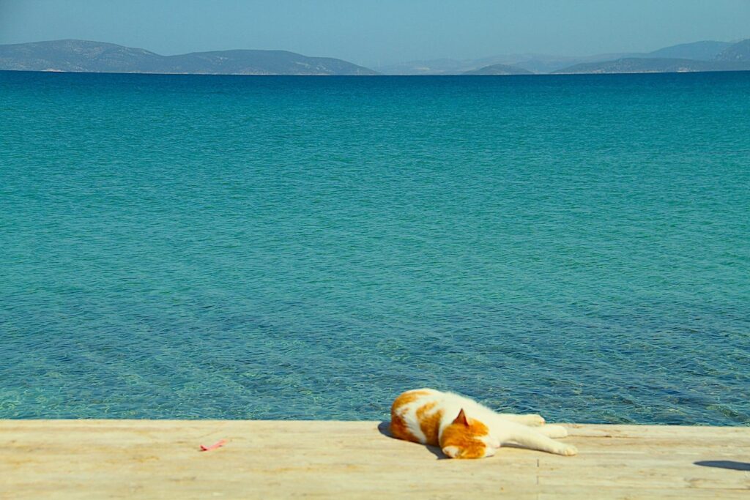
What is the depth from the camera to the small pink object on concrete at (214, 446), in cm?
690.4
